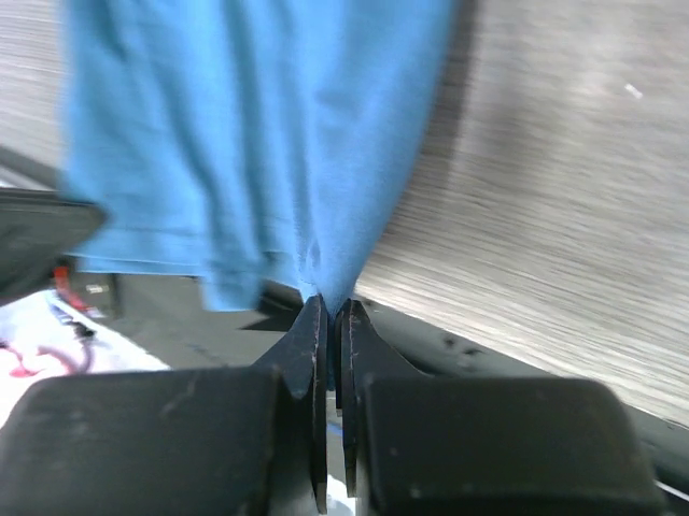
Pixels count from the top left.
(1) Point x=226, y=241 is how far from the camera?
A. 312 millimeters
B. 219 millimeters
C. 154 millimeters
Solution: B.
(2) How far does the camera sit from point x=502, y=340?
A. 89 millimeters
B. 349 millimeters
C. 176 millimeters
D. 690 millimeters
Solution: C.
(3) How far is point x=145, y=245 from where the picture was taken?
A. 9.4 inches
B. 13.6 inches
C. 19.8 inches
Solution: A.
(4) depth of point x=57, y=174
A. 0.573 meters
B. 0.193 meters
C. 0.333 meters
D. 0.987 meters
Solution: C.
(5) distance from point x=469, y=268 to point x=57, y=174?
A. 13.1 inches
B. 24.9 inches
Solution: A.
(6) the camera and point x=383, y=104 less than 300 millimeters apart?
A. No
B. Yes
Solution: B.
